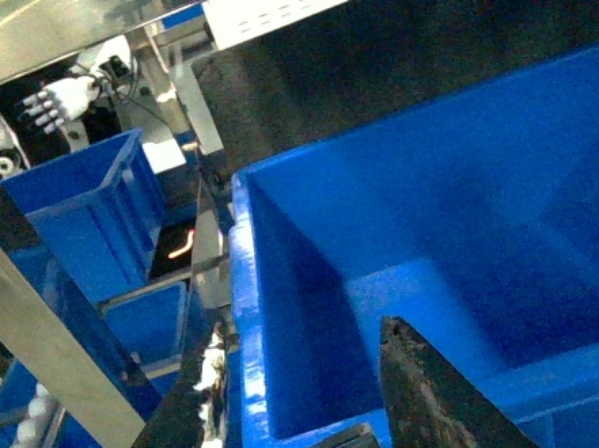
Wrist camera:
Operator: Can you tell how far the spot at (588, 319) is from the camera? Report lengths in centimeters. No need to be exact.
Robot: 48 cm
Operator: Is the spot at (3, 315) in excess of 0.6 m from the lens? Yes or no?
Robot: No
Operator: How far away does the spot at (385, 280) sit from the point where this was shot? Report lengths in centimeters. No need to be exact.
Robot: 59 cm
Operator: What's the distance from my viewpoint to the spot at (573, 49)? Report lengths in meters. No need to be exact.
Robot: 0.52 m
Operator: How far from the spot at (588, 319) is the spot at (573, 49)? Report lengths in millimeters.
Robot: 246 mm
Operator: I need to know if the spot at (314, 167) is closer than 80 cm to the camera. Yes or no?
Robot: Yes
